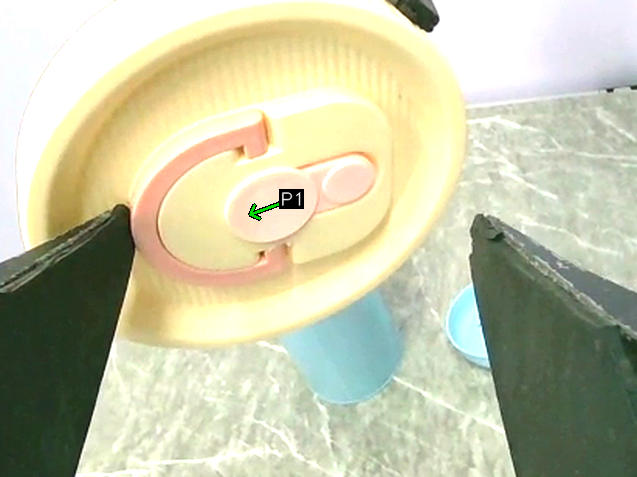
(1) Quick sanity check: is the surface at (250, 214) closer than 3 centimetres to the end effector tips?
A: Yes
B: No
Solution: A
